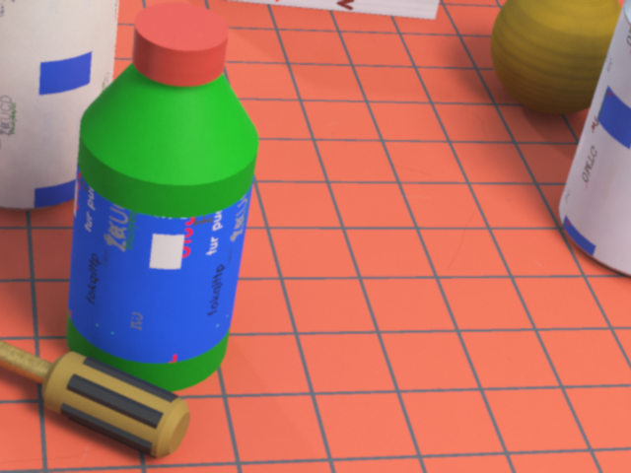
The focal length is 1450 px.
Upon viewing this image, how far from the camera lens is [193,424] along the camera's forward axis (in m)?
0.507

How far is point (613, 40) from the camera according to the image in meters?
0.584

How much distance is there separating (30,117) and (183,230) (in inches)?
4.44

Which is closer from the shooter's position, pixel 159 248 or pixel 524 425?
pixel 159 248

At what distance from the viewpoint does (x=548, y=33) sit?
26.16 inches

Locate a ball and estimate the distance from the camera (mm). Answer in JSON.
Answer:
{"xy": [552, 50], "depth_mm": 665}

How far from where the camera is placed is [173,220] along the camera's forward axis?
468 millimetres

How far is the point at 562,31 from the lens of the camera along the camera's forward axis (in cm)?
66.3

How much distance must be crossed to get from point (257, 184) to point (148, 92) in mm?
172

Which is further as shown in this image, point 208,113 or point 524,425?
point 524,425

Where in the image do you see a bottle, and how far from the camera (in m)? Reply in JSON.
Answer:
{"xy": [162, 204], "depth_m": 0.464}

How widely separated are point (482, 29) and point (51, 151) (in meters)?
0.289

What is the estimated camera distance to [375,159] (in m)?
0.655

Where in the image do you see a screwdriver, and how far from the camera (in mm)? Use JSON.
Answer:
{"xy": [85, 390], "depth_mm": 483}

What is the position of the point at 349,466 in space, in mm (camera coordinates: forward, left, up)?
(502, -12, -80)

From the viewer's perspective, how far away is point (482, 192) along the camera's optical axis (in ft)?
2.123

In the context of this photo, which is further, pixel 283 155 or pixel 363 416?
pixel 283 155

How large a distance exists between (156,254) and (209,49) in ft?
0.236

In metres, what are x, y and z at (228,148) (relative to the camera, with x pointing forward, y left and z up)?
(0.467, 0.028, 0.028)

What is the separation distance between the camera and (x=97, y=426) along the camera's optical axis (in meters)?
0.484
